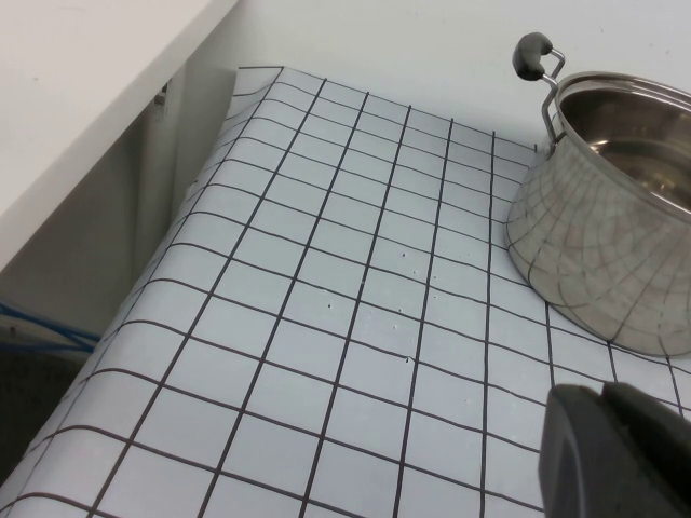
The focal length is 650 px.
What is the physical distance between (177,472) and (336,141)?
0.384 meters

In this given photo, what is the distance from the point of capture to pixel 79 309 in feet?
3.141

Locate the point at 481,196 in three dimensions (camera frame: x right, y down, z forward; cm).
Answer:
(13.3, -6.8, 62.4)

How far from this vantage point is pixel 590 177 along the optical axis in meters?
0.473

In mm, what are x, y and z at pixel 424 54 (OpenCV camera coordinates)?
(90, -231, 708)

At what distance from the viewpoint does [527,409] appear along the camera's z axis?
17.14 inches

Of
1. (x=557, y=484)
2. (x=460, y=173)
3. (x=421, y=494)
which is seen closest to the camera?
(x=557, y=484)

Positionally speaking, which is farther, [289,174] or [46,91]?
[289,174]

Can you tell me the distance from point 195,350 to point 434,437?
6.15 inches

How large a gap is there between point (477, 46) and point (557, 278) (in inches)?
11.99

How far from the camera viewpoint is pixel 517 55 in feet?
2.132

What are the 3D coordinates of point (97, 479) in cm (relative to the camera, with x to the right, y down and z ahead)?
(-12.1, 10.6, 32.8)

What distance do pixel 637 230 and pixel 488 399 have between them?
0.515 ft

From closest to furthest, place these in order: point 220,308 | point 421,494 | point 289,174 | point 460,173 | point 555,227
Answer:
point 421,494
point 220,308
point 555,227
point 289,174
point 460,173

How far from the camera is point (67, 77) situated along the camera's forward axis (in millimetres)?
487

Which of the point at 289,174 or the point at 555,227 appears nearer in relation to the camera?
the point at 555,227

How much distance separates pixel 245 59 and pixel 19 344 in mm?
611

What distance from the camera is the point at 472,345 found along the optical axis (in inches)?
18.44

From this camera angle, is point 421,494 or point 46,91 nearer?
point 421,494

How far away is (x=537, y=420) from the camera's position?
430 millimetres

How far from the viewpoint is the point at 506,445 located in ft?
1.341

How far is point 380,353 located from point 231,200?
182 mm

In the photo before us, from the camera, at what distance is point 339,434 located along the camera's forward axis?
385 millimetres
